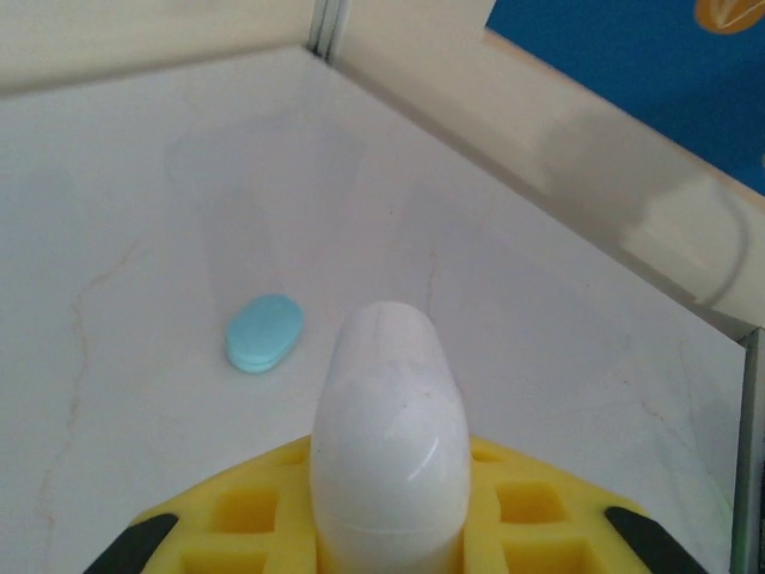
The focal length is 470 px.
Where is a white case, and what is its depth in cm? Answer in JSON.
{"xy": [389, 419], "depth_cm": 5.9}
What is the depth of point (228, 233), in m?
0.398
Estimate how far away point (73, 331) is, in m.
0.299
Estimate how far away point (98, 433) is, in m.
0.265
